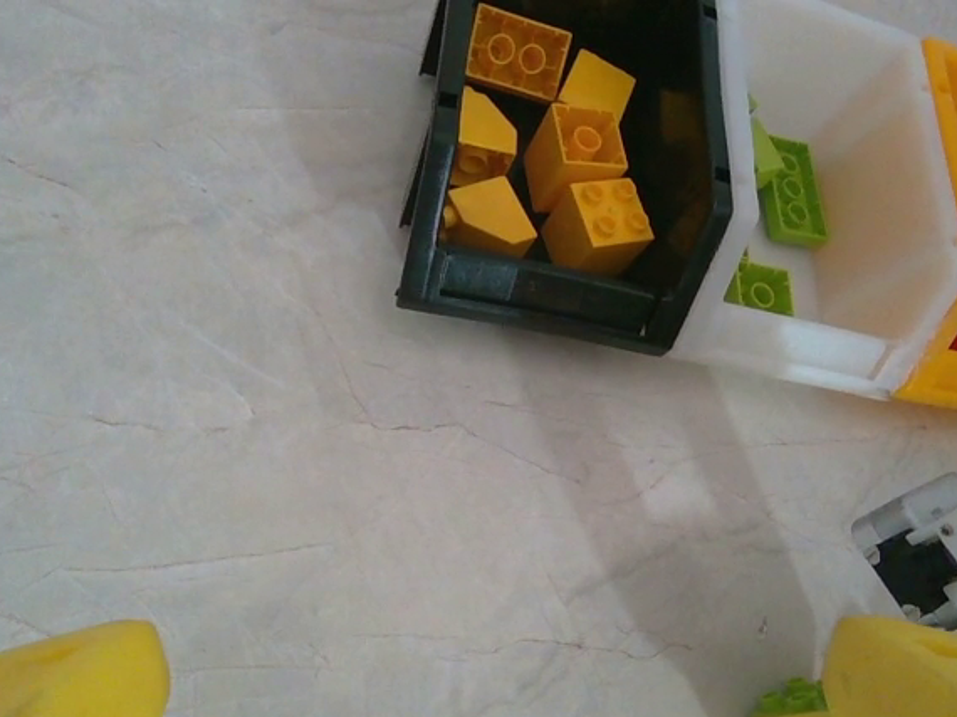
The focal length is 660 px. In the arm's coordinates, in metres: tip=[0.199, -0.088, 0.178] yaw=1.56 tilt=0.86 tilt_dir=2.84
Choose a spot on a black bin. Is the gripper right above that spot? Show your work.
Black bin: pixel (549, 308)
Spot straight below the gripper: (352, 652)
Gap right in the image ~ 0.068 m
Gap up in the image ~ 0.132 m
Image right, in the arm's axes = (cos(yaw), sin(yaw)) = (cos(1.56), sin(1.56)) = (0.011, 1.000)
Image up, in the arm's axes = (-sin(yaw), cos(yaw)) = (-1.000, 0.011)
Move = gap right * image right + gap up * image up = 0.068 * (0.011, 1.000) + 0.132 * (-1.000, 0.011) = (-0.131, 0.069) m
Target = tip + move = (0.199, -0.088) + (-0.131, 0.069) = (0.068, -0.019) m
Distance to move = sqrt((-0.131)**2 + 0.069**2) = 0.148 m
Lined up (within 0.02 m)? 0.148 >= 0.02, so no
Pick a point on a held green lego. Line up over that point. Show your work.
Held green lego: pixel (788, 696)
Spot straight below the gripper: (352, 652)
Gap right in the image ~ 0.180 m
Gap up in the image ~ -0.020 m
Image right, in the arm's axes = (cos(yaw), sin(yaw)) = (cos(1.56), sin(1.56)) = (0.011, 1.000)
Image up, in the arm's axes = (-sin(yaw), cos(yaw)) = (-1.000, 0.011)
Move = gap right * image right + gap up * image up = 0.180 * (0.011, 1.000) + (-0.020) * (-1.000, 0.011) = (0.022, 0.180) m
Target = tip + move = (0.199, -0.088) + (0.022, 0.180) = (0.221, 0.092) m
Distance to move = sqrt(0.022**2 + 0.180**2) = 0.181 m
Lined up before moving (within 0.02 m)? 0.181 >= 0.02, so no
